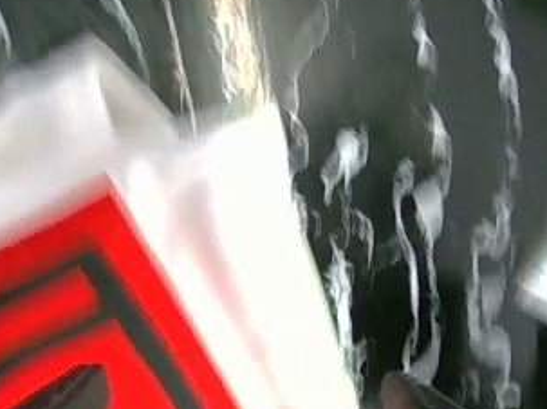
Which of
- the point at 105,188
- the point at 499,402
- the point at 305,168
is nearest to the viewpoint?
the point at 105,188

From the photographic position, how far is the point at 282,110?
234mm

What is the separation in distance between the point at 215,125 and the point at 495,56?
0.120 metres

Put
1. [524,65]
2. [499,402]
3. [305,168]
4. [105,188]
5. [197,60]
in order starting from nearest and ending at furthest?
[105,188]
[197,60]
[305,168]
[524,65]
[499,402]

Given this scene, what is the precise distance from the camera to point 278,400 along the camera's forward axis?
219 millimetres

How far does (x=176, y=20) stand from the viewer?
0.209m

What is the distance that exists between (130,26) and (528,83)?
166 mm

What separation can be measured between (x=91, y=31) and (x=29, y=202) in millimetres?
50

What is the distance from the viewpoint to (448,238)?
0.289 meters

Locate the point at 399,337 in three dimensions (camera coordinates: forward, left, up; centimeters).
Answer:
(28.8, -5.2, -5.5)

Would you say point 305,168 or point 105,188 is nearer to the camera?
point 105,188

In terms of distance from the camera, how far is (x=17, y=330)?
7.17 inches

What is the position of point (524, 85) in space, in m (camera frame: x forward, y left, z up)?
(0.290, -0.100, 0.046)

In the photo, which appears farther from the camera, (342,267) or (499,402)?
(499,402)

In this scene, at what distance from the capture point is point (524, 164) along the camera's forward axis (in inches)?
11.85

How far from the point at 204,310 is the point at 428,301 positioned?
0.410ft

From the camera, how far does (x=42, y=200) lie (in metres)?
0.184

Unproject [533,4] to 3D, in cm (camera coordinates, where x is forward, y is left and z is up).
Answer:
(28.1, -9.9, 7.5)

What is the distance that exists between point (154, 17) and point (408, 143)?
4.21 inches

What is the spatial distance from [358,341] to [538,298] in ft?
0.246

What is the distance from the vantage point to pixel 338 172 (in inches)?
9.89

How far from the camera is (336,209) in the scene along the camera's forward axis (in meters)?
0.255
